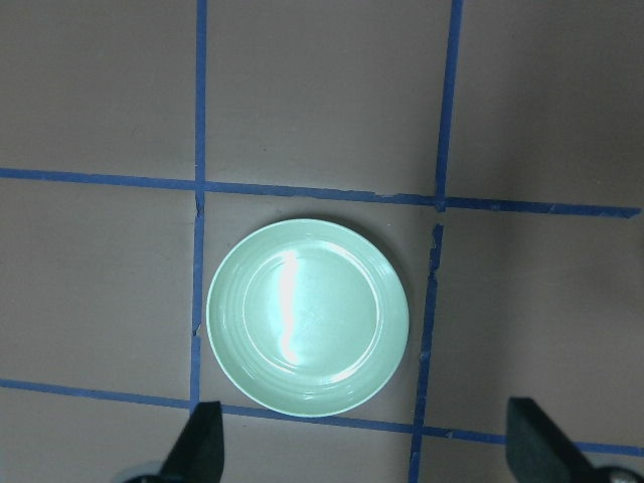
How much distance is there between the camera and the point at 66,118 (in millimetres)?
479

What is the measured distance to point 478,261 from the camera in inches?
18.15

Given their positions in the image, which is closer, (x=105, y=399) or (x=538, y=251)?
(x=538, y=251)

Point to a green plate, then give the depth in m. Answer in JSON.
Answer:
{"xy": [307, 317], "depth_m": 0.481}

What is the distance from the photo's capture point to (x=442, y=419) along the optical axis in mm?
488

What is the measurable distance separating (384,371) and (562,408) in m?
0.19

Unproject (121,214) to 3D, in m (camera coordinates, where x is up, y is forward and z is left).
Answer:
(0.027, 0.489, 0.215)

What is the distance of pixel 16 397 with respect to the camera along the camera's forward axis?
53.3 cm

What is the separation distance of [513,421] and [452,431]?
383 millimetres

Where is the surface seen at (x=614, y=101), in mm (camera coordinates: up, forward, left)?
(129, 429, -266)

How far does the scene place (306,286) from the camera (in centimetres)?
47.7

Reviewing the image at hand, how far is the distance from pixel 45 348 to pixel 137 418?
0.13m

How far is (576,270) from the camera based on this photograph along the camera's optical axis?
45.3 centimetres

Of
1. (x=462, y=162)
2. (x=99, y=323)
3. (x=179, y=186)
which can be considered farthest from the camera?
(x=99, y=323)

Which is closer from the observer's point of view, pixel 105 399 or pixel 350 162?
pixel 350 162

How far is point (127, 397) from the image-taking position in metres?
0.52

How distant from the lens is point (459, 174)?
17.74 inches

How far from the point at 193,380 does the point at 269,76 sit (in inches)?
13.00
